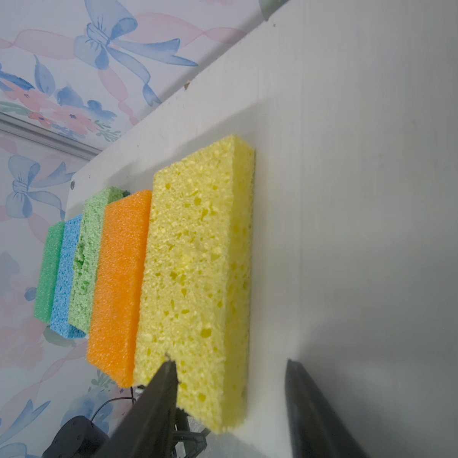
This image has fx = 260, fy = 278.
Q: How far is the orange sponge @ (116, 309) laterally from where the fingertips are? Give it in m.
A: 0.075 metres to the left
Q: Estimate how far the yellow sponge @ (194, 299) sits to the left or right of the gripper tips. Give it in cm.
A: 1.5 centimetres to the left
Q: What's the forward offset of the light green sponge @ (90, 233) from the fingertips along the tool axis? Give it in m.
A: 0.150 metres
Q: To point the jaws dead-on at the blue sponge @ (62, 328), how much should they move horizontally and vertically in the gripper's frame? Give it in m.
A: 0.170 metres to the left and 0.118 metres down
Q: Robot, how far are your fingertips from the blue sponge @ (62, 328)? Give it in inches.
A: 9.7 inches
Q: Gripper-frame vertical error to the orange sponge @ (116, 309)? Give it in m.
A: 0.036 metres down
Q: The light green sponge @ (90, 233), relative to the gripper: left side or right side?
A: left
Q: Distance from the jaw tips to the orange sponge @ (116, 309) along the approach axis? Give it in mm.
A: 72 millimetres
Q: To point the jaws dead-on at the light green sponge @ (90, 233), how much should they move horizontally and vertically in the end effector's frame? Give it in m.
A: 0.125 metres to the left and 0.022 metres down
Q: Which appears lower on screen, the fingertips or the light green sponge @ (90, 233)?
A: the fingertips
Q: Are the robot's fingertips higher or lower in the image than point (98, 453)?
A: higher
